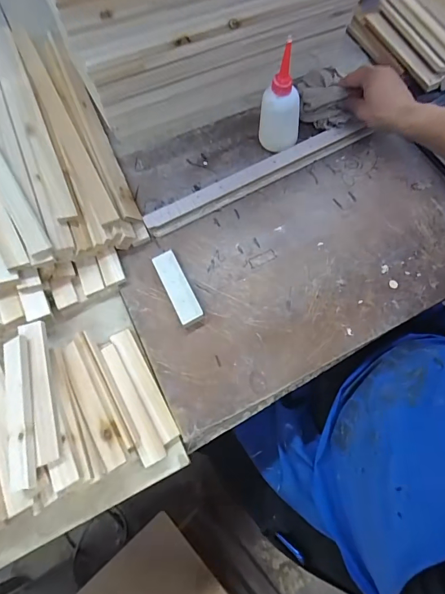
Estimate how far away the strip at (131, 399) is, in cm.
45.1
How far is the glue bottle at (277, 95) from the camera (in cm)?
53.9
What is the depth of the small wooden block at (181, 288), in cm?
50.1
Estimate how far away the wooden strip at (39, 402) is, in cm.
40.0
